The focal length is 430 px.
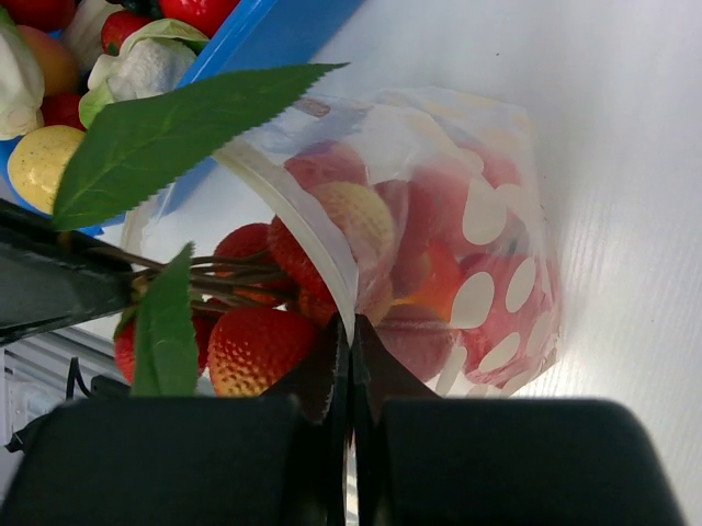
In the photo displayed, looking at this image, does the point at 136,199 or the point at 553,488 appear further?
the point at 136,199

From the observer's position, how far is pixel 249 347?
148 millimetres

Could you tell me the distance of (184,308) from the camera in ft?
0.46

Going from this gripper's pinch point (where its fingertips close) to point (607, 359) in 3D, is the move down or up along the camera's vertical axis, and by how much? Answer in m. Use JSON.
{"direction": "down", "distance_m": 0.049}

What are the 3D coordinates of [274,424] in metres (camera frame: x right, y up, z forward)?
(-0.006, -0.012, 0.034)

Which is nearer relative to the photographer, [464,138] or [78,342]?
[464,138]

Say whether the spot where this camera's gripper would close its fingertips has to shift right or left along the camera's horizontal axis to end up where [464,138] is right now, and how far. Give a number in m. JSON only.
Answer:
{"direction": "right", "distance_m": 0.082}

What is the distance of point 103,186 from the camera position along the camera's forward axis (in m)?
0.12

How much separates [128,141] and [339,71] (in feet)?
0.97

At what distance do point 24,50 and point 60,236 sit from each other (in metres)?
0.31

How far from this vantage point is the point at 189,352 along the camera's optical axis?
0.448 feet

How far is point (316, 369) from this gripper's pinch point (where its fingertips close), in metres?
0.06

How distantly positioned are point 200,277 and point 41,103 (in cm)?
30.0

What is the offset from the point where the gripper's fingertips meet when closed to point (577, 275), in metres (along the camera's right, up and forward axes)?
(0.167, 0.014, 0.168)

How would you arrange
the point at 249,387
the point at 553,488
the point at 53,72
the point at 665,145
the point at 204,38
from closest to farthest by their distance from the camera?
the point at 553,488 < the point at 249,387 < the point at 665,145 < the point at 204,38 < the point at 53,72

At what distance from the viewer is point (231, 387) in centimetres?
14.6

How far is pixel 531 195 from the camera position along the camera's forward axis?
312mm

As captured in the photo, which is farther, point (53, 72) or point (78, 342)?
point (78, 342)

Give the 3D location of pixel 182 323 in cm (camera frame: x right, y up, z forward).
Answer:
(-5.6, -1.8, 13.8)

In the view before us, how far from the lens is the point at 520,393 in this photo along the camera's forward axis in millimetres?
342

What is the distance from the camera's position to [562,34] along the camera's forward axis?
302 millimetres

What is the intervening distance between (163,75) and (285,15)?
0.11m

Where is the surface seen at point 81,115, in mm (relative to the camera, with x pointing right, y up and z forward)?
(-206, 115, 319)

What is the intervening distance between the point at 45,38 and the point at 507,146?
0.43 metres

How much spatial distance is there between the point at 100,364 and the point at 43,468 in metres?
0.63

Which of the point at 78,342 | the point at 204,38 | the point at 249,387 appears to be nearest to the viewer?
the point at 249,387

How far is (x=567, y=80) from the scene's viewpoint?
11.99 inches
